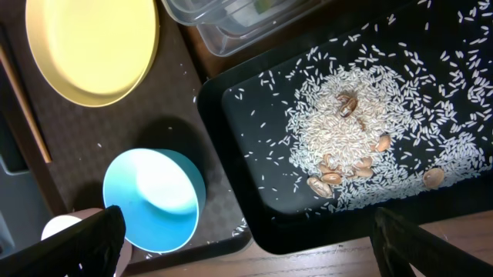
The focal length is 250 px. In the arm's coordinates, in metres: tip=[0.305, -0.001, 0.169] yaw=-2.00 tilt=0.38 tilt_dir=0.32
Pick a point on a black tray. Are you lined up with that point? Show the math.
Black tray: at (290, 234)
Where the gripper would land: (289, 146)
Offset right in the picture: about 0.003 m
Offset up in the picture: about -0.096 m
Picture right, in the arm's axes = (cos(yaw), sin(yaw)) = (cos(-2.00), sin(-2.00)) = (-0.416, -0.909)
Picture up, in the arm's axes = (-sin(yaw), cos(yaw)) = (0.909, -0.416)
Move = offset right * picture right + offset up * picture up = 0.003 * (-0.416, -0.909) + (-0.096) * (0.909, -0.416) = (-0.089, 0.037) m
Target = tip + move = (0.305, -0.001) + (-0.089, 0.037) = (0.216, 0.036) m
Length of the move = sqrt((-0.089)^2 + 0.037^2) = 0.096 m
Lined up (within 0.02 m)? 0.096 >= 0.02, so no
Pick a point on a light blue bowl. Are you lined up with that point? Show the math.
Light blue bowl: at (162, 221)
Where the gripper would land: (289, 146)
Offset right in the picture: about -0.155 m
Offset up in the picture: about -0.104 m
Picture right, in the arm's axes = (cos(yaw), sin(yaw)) = (cos(-2.00), sin(-2.00)) = (-0.416, -0.909)
Picture up, in the arm's axes = (-sin(yaw), cos(yaw)) = (0.909, -0.416)
Move = offset right * picture right + offset up * picture up = -0.155 * (-0.416, -0.909) + (-0.104) * (0.909, -0.416) = (-0.030, 0.184) m
Target = tip + move = (0.305, -0.001) + (-0.030, 0.184) = (0.275, 0.183) m
Length of the move = sqrt((-0.030)^2 + 0.184^2) = 0.186 m
Lined up (within 0.02 m)? 0.186 >= 0.02, so no
